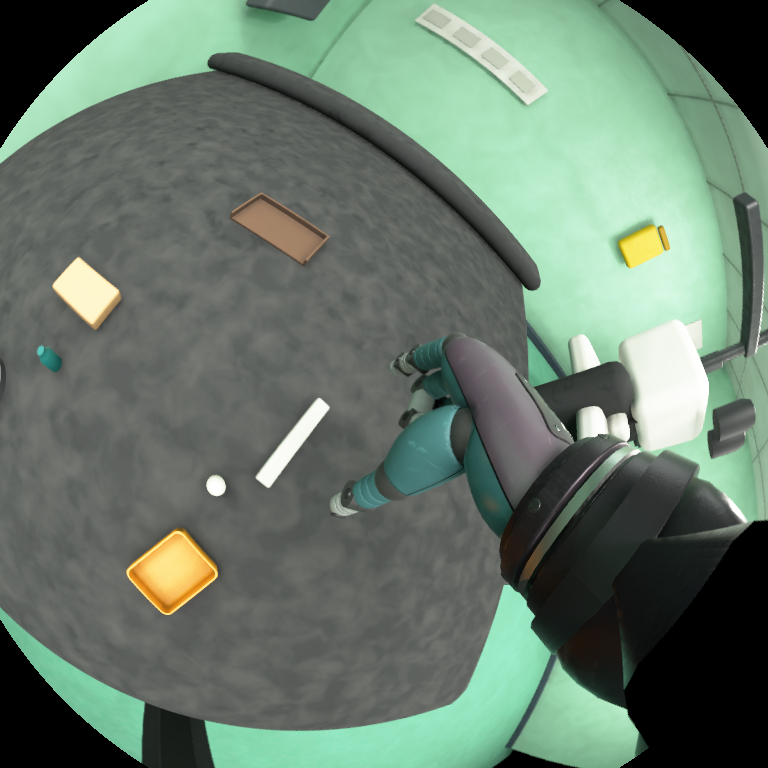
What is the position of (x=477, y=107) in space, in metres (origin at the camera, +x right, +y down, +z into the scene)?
(0.755, -2.233, 1.274)

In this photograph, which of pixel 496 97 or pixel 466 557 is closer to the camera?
pixel 466 557

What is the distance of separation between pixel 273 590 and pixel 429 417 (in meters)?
0.33

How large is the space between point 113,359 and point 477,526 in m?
0.68

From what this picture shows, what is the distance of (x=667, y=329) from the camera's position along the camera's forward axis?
0.57 metres

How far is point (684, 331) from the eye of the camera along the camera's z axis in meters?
0.51

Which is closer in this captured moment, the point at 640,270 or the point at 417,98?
the point at 417,98

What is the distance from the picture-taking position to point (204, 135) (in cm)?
34.8

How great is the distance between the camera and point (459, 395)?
105mm

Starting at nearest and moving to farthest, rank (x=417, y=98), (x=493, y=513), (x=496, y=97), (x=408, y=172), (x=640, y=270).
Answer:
1. (x=493, y=513)
2. (x=408, y=172)
3. (x=496, y=97)
4. (x=417, y=98)
5. (x=640, y=270)

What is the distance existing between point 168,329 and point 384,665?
61.3 centimetres

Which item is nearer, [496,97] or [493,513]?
[493,513]

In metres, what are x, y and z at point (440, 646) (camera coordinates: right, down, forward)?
(0.111, 0.514, 0.346)

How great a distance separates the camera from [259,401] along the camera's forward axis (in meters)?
0.32

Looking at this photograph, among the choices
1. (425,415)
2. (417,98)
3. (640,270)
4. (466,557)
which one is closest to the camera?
(425,415)

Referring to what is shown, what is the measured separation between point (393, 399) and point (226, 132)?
0.78 m

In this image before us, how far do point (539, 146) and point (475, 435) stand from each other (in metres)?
2.69

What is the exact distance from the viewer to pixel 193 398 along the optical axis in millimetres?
274

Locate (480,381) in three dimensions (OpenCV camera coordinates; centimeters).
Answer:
(3.7, -0.1, 10.0)

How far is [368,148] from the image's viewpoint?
0.71m

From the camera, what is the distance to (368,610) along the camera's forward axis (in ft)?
1.02

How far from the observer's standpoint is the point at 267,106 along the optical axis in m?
0.50

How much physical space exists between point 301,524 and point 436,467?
0.938ft
